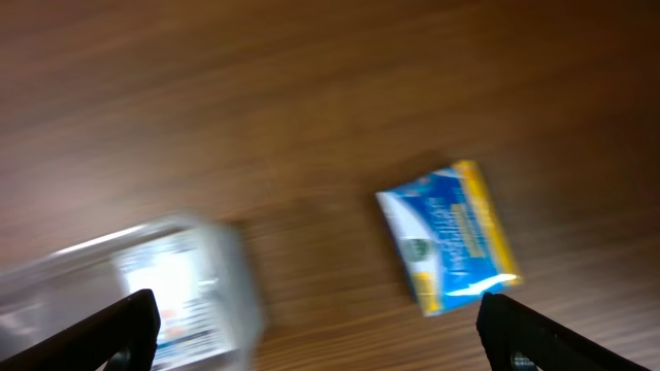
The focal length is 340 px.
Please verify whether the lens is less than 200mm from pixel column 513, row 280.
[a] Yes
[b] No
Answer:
b
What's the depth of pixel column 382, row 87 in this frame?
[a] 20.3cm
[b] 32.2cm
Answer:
b
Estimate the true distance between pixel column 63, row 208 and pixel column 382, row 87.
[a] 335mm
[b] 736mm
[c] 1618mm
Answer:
a
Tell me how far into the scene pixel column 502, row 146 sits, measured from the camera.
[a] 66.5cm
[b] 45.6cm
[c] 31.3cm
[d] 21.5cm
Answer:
c
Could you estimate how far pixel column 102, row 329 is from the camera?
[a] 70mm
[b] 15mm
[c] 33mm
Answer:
a
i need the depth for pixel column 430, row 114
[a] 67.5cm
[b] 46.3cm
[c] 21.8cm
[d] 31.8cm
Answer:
d
